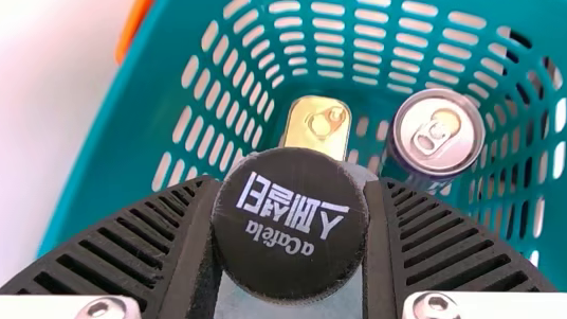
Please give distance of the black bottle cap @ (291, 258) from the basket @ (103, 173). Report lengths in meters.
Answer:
Approximately 0.155 m.
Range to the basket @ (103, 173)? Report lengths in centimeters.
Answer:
Approximately 21.1 cm.
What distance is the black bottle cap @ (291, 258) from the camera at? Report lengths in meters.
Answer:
Approximately 0.099 m.
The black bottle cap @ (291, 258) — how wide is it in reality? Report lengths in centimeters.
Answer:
Approximately 3.8 cm.
